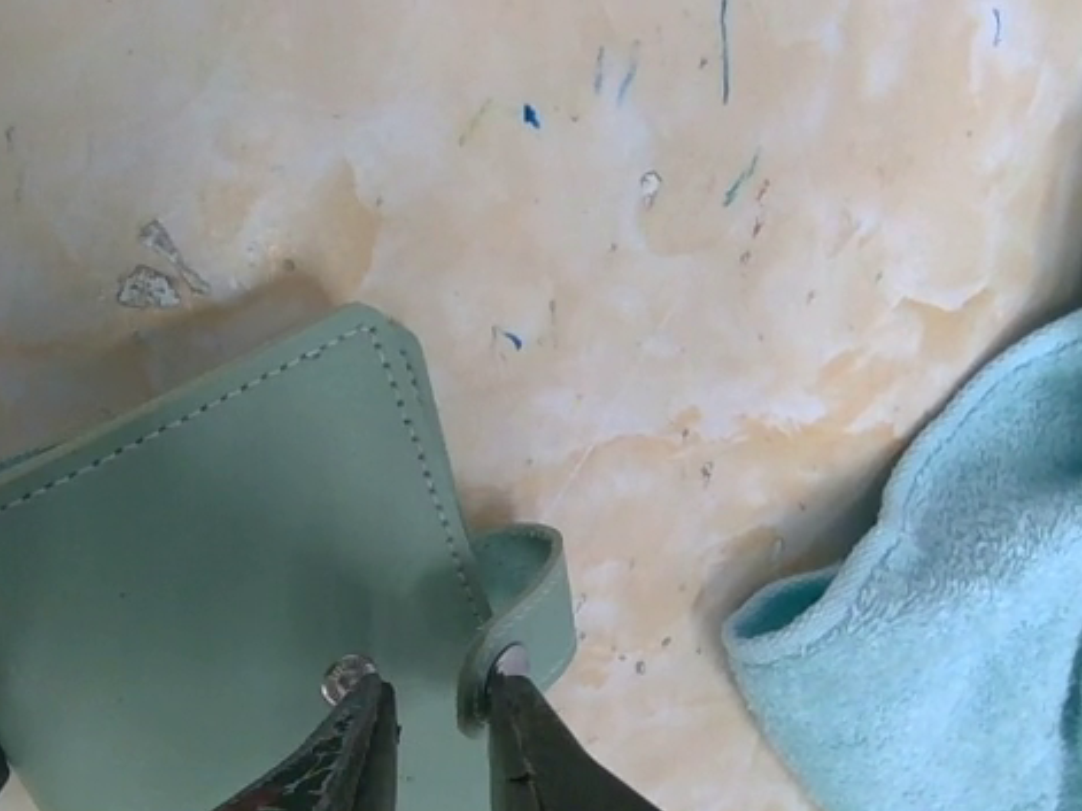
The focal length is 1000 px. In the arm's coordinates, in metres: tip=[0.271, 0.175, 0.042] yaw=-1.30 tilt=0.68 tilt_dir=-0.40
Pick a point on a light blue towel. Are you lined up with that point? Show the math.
Light blue towel: at (1041, 685)
Going straight down, the gripper lands at: (416, 661)
Gap right in the picture ≈ 0.172 m
Gap up in the picture ≈ -0.045 m
Picture right, in the arm's axes = (cos(yaw), sin(yaw)) = (cos(-1.30), sin(-1.30)) = (0.267, -0.964)
Picture up, in the arm's axes = (-sin(yaw), cos(yaw)) = (0.964, 0.267)
Move = gap right · picture right + gap up · picture up = 0.172 · (0.267, -0.964) + (-0.045) · (0.964, 0.267) = (0.003, -0.178) m
Target = tip + move = (0.271, 0.175) + (0.003, -0.178) = (0.274, -0.003) m
Length of the move = √(0.003² + (-0.178)²) = 0.178 m
Lined up (within 0.02 m)? 0.178 ≥ 0.02, so no
